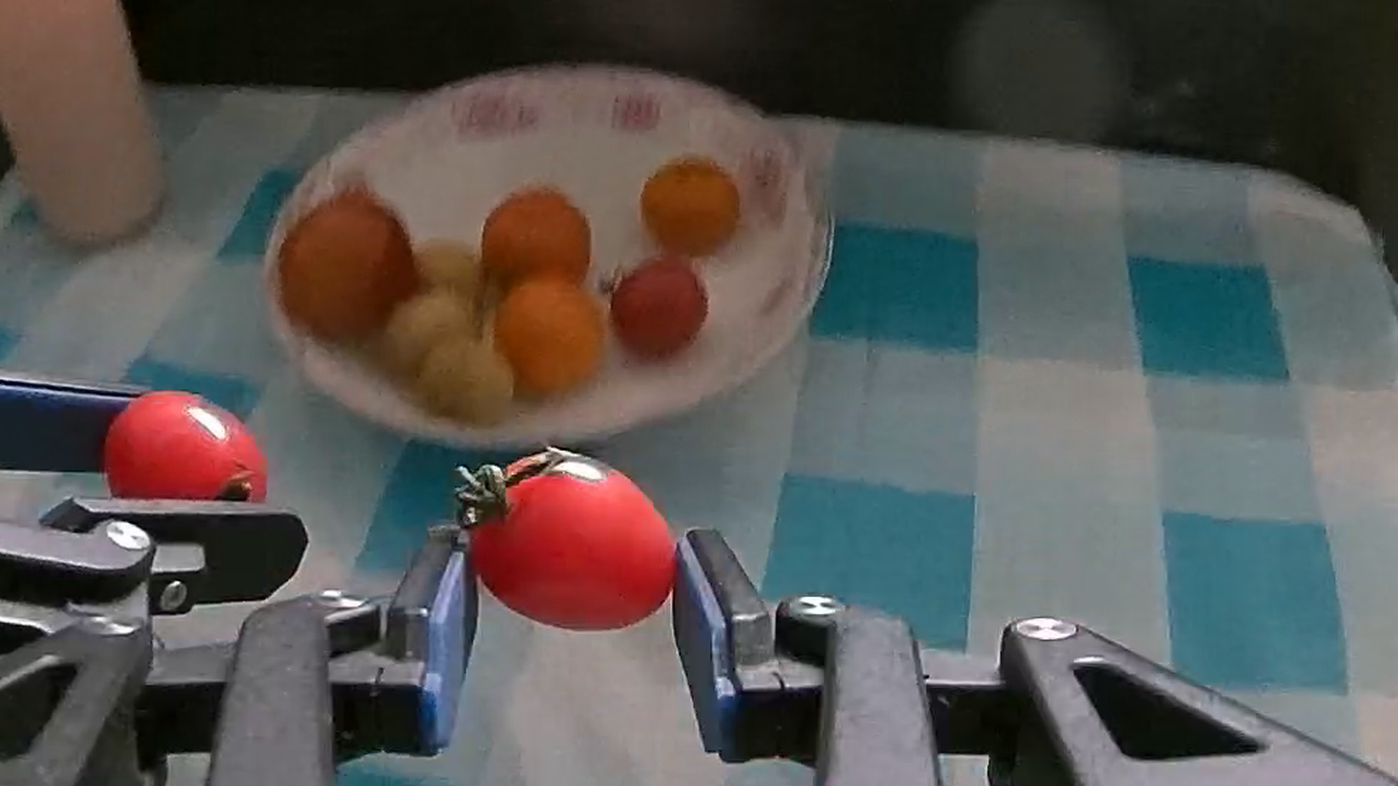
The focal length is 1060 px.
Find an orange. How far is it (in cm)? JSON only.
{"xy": [550, 324], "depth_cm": 30.1}
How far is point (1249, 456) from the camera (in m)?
0.27
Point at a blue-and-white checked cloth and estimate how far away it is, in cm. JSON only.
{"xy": [1142, 401], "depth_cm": 29.2}
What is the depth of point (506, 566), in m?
0.13
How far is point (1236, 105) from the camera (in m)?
0.34
